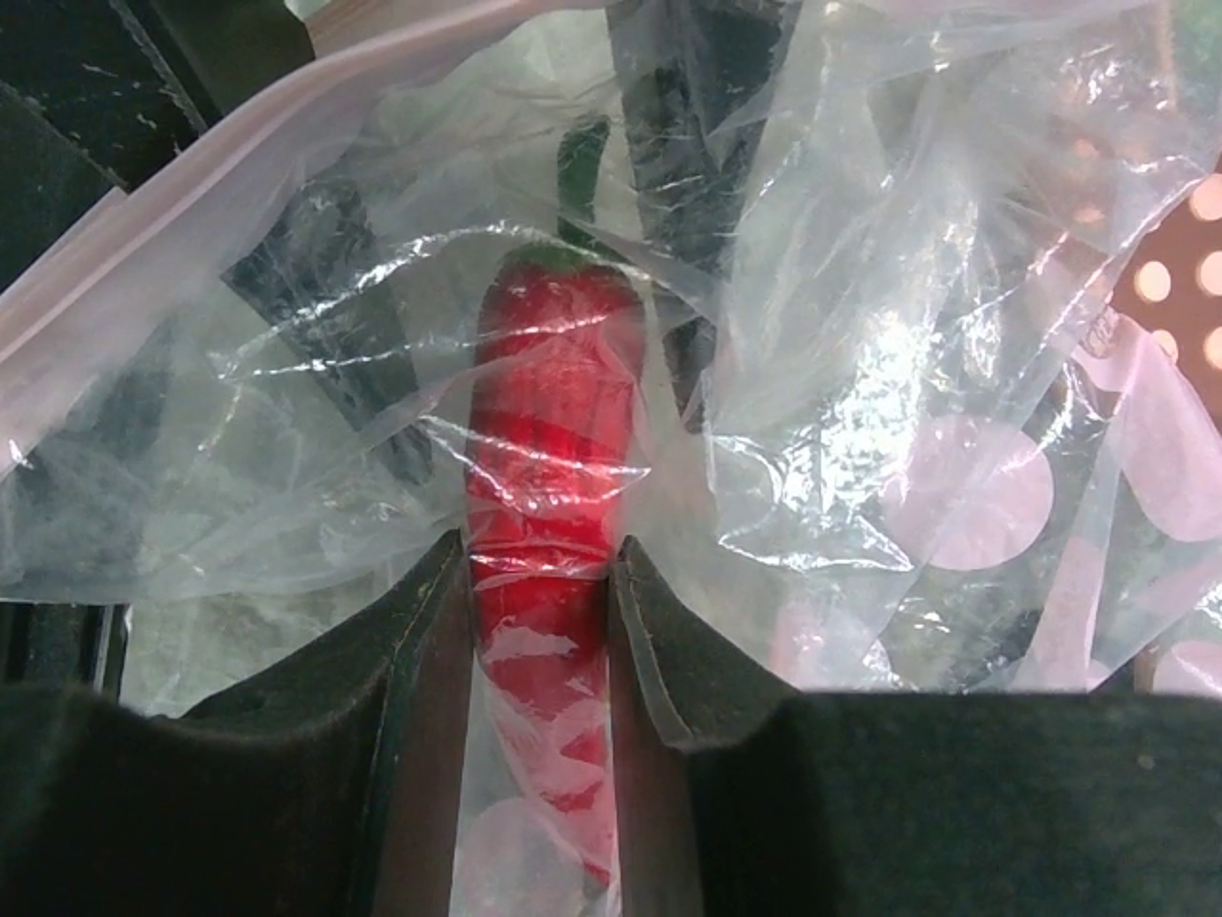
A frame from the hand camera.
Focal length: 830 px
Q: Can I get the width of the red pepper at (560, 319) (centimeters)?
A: I'd say 2.1cm.
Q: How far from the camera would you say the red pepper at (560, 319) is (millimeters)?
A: 114mm from the camera.
